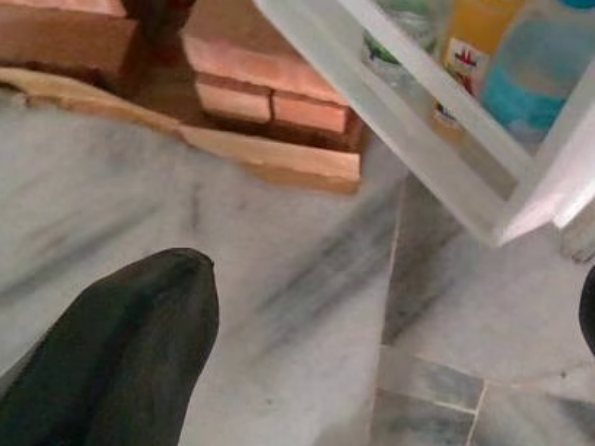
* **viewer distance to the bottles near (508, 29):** 14.2 in.
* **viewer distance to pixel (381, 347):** 28.2 in.
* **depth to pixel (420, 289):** 29.3 in.
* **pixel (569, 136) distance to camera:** 11.5 in.
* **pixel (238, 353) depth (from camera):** 28.6 in.
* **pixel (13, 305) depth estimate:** 30.8 in.
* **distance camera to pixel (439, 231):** 30.5 in.
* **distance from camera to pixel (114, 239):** 31.7 in.
